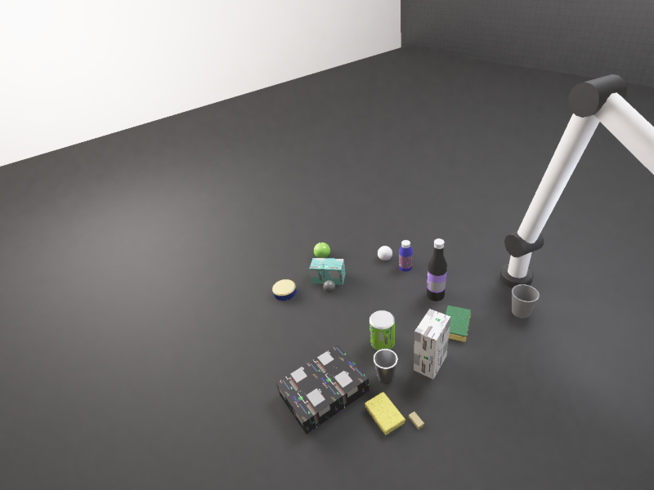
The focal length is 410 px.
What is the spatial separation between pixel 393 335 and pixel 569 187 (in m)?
1.229

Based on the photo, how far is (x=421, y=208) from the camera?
186.3cm

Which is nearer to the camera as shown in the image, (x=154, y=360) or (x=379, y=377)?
(x=379, y=377)

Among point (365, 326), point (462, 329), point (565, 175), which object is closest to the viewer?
point (565, 175)

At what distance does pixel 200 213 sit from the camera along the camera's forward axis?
2.042m

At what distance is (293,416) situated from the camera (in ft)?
3.657

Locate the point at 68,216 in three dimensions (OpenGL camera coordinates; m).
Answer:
(-1.363, 0.149, -2.164)

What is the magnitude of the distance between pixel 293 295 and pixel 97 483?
76.2 cm

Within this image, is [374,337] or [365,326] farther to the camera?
[365,326]

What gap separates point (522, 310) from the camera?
50.20 inches

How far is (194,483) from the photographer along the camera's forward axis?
39.53 inches

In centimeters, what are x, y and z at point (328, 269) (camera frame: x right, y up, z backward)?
(0.4, -9.0, -148.0)

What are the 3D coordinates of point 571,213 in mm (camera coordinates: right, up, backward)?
(1019, 131, -1711)

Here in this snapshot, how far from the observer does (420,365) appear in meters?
1.158

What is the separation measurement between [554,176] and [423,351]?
591mm

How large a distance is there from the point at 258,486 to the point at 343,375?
33.8 cm

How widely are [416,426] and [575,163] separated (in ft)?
2.622

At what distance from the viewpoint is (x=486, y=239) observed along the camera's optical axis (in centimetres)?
163.4

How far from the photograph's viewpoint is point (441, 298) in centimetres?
139.6

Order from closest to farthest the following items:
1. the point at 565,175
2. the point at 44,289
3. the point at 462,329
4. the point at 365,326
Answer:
the point at 565,175
the point at 462,329
the point at 365,326
the point at 44,289

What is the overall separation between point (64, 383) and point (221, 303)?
20.99 inches

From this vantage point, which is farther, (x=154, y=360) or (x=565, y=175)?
(x=154, y=360)

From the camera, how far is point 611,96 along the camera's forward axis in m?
0.921
